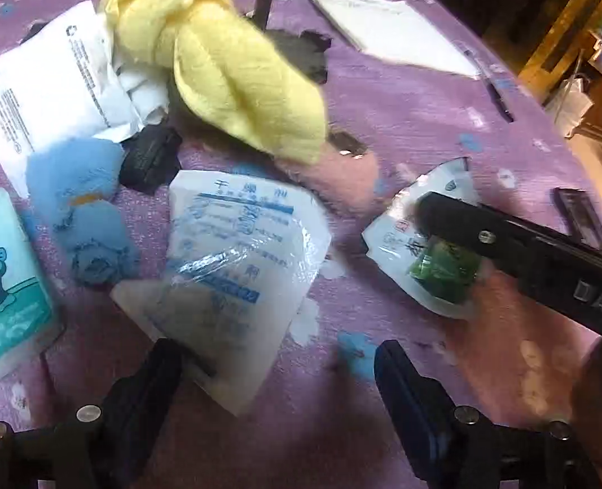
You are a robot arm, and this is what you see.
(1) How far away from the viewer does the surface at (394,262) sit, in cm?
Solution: 15.5 cm
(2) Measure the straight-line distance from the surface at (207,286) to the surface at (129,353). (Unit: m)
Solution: 0.042 m
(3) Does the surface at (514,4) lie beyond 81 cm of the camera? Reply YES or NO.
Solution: YES
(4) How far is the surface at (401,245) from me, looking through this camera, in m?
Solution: 0.156 m
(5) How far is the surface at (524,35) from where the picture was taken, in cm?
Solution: 144.0 cm
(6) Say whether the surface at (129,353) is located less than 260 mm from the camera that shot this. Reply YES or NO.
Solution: YES
